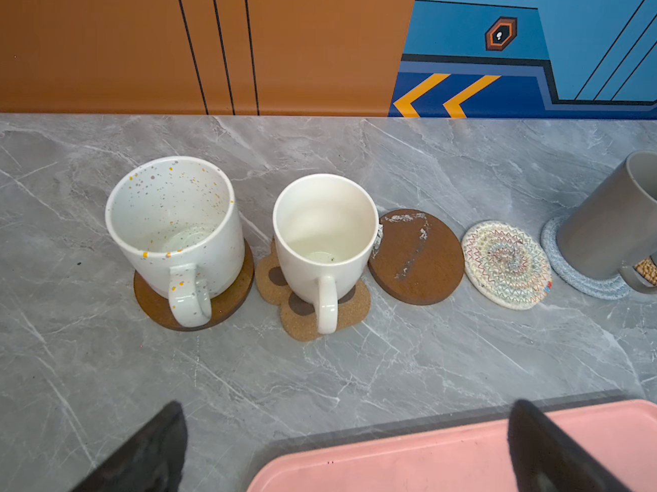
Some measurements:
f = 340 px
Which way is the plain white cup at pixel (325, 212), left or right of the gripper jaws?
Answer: left
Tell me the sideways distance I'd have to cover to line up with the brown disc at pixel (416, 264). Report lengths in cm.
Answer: 7.6 to the right
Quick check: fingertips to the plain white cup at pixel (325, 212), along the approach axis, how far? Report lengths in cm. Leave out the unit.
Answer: 22.1
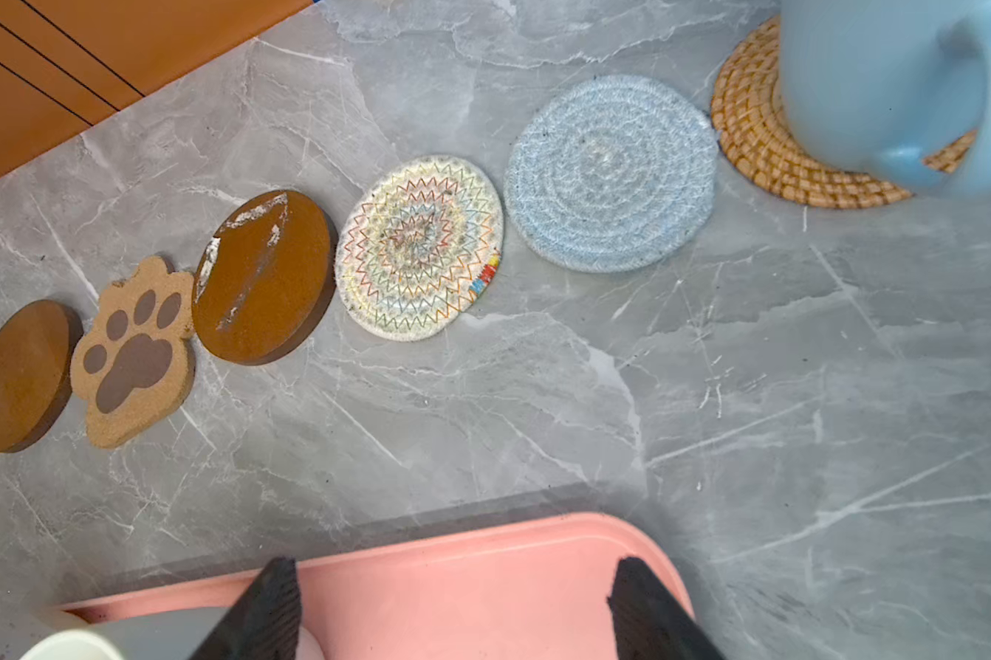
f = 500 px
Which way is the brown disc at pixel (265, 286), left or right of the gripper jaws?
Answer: left
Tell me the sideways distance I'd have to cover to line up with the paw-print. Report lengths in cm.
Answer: 22.1 to the left
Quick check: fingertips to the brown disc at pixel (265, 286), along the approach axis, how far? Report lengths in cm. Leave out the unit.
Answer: 21.8
